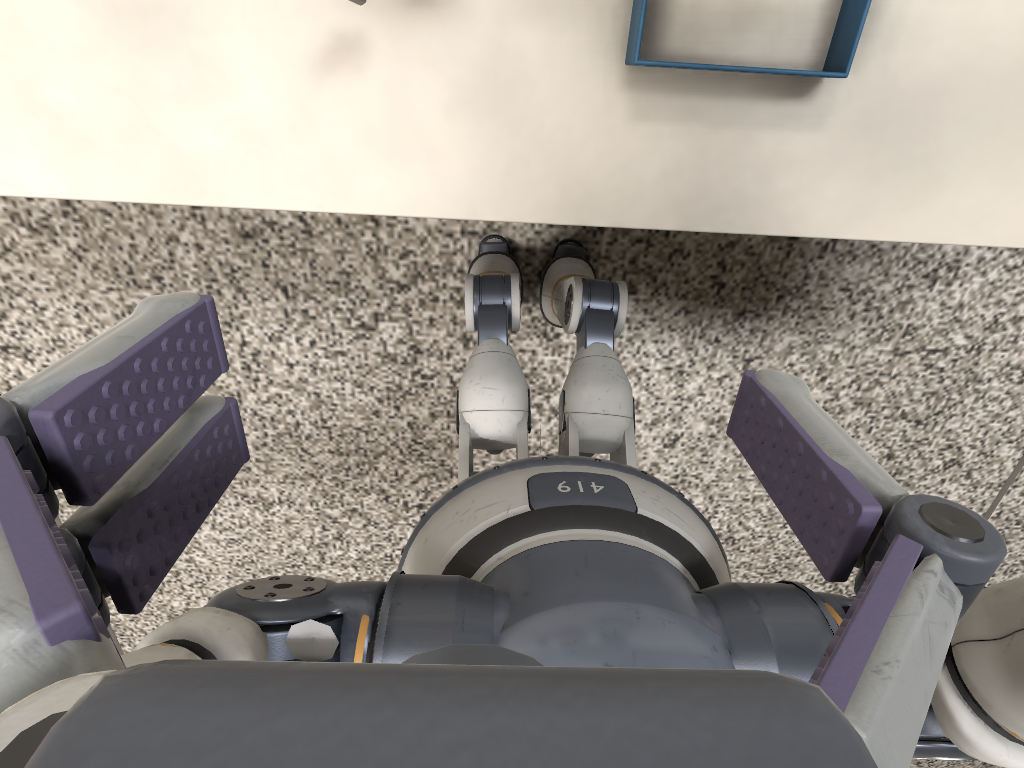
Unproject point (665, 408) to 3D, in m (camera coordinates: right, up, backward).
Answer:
(0.410, -0.065, -1.464)

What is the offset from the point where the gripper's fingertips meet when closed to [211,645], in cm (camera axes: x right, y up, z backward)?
(-16.0, -14.2, -16.9)

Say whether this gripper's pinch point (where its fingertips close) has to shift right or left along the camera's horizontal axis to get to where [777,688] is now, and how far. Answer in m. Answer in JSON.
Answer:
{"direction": "right", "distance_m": 0.016}

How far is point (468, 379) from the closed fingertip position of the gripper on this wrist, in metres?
0.650

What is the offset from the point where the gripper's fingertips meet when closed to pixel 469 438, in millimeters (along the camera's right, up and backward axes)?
(-53, -73, -621)

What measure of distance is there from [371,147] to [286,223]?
0.920 meters

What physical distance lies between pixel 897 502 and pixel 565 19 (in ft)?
1.233

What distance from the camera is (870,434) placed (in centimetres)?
151.7

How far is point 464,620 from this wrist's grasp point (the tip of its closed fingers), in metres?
0.259

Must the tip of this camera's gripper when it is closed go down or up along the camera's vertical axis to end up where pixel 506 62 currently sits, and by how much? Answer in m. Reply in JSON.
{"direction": "up", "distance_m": 0.220}

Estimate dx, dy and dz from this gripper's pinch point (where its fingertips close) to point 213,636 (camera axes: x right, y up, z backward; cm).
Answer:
(-15.9, -13.8, -17.0)

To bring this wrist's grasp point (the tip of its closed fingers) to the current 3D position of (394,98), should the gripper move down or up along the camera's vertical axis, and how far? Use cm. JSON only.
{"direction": "up", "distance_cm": 20.1}

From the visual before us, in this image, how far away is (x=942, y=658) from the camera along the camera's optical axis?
2.88 inches

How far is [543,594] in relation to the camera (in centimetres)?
36.1

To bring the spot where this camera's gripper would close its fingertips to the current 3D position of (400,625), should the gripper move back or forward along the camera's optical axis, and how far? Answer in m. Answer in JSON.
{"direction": "forward", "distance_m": 0.206}

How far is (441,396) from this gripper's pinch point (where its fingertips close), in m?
1.315

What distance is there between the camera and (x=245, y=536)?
1.672 meters

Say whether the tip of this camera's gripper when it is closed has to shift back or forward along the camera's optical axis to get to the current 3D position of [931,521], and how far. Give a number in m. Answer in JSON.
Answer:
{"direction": "back", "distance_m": 0.048}

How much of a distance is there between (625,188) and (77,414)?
0.395 m

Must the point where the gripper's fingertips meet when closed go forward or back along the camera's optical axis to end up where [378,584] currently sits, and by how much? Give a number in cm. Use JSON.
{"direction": "forward", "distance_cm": 24.8}
